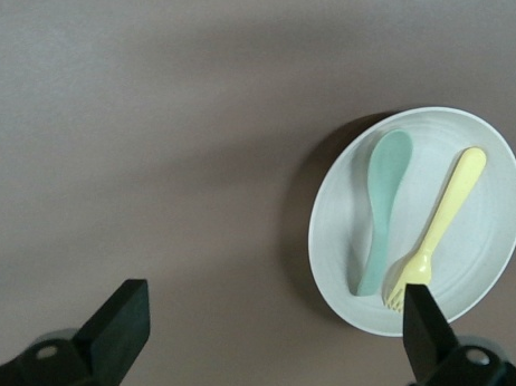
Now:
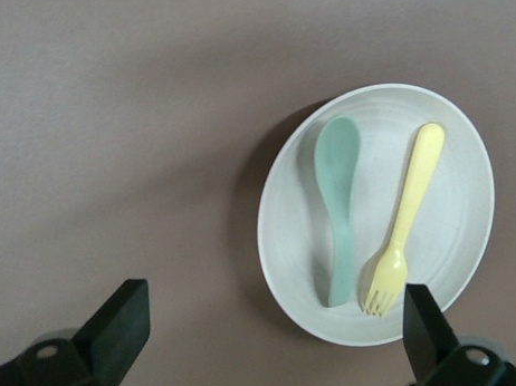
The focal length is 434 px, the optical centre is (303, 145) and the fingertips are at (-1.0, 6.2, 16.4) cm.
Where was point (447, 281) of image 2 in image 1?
[464, 291]
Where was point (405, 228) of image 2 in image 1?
[436, 238]
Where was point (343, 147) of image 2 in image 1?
[395, 157]
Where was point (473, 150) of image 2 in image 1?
[509, 178]
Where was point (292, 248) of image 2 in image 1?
[334, 239]
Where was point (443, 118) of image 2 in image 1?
[488, 145]
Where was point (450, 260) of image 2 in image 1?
[470, 273]
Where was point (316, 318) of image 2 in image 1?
[344, 303]
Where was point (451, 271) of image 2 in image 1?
[470, 283]
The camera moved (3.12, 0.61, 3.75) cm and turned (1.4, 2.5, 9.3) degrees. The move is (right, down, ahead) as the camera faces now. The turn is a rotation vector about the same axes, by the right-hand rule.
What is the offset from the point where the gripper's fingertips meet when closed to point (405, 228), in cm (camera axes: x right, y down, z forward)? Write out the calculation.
Match in image 1: (436, 238)
Lens distortion: small
Without the rotation = (436, 238) rotated by (-1.4, -2.5, -9.3) degrees = (430, 227)
Disparity in x = 430 − 405 = 25 px
Pixels from centre = 430 − 303 = 127 px
Depth = (focal length × move right − pixels from centre × move ahead) / disparity = (434 × 3.12 − 127 × 3.75) / 25 = (1354.08 − 476.25) / 25 = 877.83 / 25 = 35.1 cm
Right of the camera = (x − centre x) × depth / focal length = (405 − 303) × 35.1 / 434 = 8.2 cm
Down from the camera = (y − centre y) × depth / focal length = (228 − 145) × 35.1 / 434 = 6.7 cm
From the fingertips = (right, down, depth) − fingertips = (8.2, 6.7, 35.1) − (-1.0, 6.2, 16.4) = (9.2, 0.5, 18.7) cm
Between the fingers? no
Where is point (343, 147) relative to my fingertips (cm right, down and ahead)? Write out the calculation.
Match in image 1: (395, 157)
Lens distortion: small
Without the rotation = (395, 157) rotated by (-1.4, -2.5, -9.3) degrees = (377, 154)
Disparity in x = 377 − 343 = 34 px
Pixels from centre = 377 − 303 = 74 px
Depth = (focal length × move right − pixels from centre × move ahead) / disparity = (434 × 3.12 − 74 × 3.75) / 34 = (1354.08 − 277.5) / 34 = 1076.58 / 34 = 31.7 cm
Right of the camera = (x − centre x) × depth / focal length = (343 − 303) × 31.7 / 434 = 2.9 cm
Down from the camera = (y − centre y) × depth / focal length = (147 − 145) × 31.7 / 434 = 0.1 cm
From the fingertips = (right, down, depth) − fingertips = (2.9, 0.1, 31.7) − (-1.0, 6.2, 16.4) = (3.9, -6.1, 15.3) cm
Between the fingers? no
